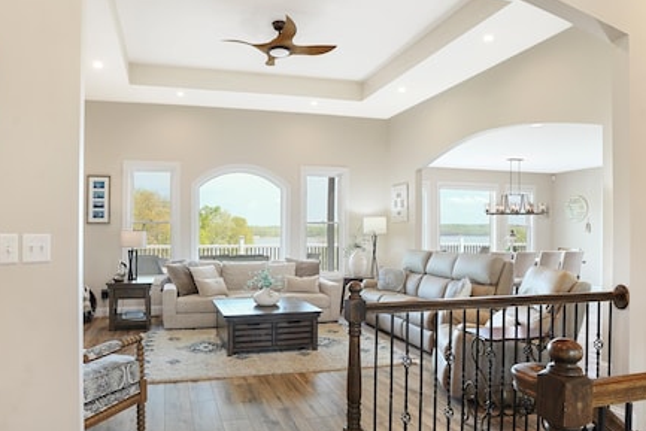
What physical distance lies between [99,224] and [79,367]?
5.42 meters

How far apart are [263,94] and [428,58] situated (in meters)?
2.41

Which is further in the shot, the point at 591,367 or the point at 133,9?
the point at 133,9

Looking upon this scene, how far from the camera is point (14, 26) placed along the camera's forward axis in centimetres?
183

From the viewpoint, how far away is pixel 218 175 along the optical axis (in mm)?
7441

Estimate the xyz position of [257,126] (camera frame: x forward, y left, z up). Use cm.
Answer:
(765, 108, 143)

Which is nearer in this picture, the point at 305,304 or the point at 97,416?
the point at 97,416

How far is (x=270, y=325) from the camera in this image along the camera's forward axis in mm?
4858

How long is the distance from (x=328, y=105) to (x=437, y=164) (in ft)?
14.6

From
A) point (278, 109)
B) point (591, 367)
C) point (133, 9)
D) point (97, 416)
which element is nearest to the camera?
point (97, 416)

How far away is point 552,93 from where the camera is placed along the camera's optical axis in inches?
194

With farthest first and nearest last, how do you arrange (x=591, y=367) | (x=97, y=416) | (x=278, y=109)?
(x=278, y=109) > (x=591, y=367) > (x=97, y=416)

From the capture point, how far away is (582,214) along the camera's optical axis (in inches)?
448

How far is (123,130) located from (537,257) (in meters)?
7.94

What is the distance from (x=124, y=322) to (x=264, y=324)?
221cm

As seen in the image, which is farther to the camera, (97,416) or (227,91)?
(227,91)

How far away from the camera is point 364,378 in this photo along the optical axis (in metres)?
4.07

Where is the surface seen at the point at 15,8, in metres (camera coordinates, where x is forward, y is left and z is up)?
(1.84, 1.21, 0.81)

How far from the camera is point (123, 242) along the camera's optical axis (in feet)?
20.0

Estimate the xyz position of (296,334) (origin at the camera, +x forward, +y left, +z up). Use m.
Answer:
(4.93, 0.30, -1.30)

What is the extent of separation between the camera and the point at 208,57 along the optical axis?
6.14 metres

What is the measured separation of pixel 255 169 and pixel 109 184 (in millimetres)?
2249

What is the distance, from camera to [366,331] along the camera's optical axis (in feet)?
19.5
